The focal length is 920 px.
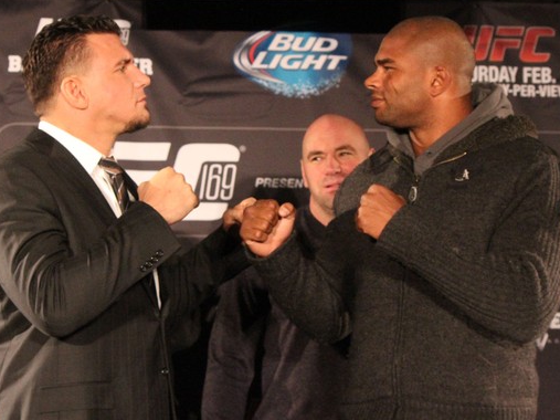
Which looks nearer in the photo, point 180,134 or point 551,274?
point 551,274

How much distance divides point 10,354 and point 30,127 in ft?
5.67

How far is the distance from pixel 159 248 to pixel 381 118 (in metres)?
0.78

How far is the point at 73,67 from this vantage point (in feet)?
7.80

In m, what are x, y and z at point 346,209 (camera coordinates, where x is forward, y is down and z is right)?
(2.68, 0.00, 0.19)

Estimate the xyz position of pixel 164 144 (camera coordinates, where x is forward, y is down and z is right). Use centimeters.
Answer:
(379, -27, -48)

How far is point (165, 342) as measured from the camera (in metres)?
2.34

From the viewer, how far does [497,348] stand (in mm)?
2229

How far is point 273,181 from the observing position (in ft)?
12.6

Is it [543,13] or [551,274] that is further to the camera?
[543,13]

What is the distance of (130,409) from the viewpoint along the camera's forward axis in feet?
7.22

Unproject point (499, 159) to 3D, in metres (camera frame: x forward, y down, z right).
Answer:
(2.30, -0.12, 0.54)

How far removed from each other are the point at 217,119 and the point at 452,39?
1.46m

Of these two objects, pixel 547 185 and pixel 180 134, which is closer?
pixel 547 185

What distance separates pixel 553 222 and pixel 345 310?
661 millimetres

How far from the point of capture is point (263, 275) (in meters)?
2.53

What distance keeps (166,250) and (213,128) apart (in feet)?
5.58

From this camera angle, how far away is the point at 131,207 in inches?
86.6

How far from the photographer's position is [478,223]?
2.23 metres

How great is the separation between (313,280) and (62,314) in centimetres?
77

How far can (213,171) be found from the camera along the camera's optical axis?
381 cm
